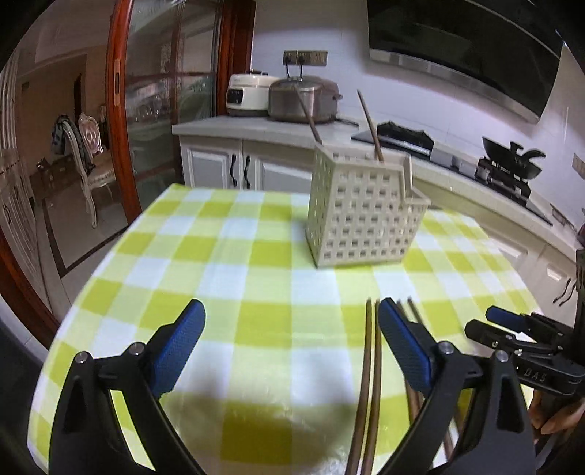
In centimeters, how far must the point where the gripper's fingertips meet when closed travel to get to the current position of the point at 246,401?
11.2

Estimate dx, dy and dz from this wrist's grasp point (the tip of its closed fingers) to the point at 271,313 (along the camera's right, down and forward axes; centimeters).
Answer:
(-2.2, 4.4, 10.4)

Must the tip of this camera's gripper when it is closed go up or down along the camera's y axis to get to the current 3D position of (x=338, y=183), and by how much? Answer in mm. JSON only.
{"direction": "up", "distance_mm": 92}

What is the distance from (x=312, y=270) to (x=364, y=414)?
18.9 centimetres

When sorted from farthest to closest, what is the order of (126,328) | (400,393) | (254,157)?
(254,157), (126,328), (400,393)

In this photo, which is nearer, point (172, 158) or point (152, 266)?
point (152, 266)

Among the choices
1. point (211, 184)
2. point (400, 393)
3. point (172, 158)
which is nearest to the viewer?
point (400, 393)

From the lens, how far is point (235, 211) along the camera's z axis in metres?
0.402

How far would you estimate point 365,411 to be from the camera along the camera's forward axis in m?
0.148

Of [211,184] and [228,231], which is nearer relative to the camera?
[228,231]

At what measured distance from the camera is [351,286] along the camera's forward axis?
0.275 m

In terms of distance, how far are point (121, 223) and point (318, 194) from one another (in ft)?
6.733

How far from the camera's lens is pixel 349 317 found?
23.6 centimetres

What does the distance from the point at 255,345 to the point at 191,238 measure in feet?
0.667

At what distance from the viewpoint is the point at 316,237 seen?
28.9 cm

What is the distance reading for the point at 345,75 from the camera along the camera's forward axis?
90.4 cm

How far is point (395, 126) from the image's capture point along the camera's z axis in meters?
0.692

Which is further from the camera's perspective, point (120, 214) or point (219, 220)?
point (120, 214)

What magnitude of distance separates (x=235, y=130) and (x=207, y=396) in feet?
2.500

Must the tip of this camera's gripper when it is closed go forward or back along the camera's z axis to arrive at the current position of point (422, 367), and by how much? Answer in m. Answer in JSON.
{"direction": "back", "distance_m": 0.066}

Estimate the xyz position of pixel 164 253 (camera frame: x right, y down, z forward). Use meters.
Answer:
(-0.188, 0.019, 0.295)

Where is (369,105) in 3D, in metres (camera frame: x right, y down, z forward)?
(0.393, -0.683, 0.945)

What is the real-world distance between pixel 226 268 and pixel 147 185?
101.0 centimetres

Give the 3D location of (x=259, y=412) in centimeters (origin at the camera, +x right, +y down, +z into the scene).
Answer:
(-2.7, 14.3, 14.7)

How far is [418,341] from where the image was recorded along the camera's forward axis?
7.6 cm

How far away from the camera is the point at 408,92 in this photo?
2.651ft

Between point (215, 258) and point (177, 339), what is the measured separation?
22.2 cm
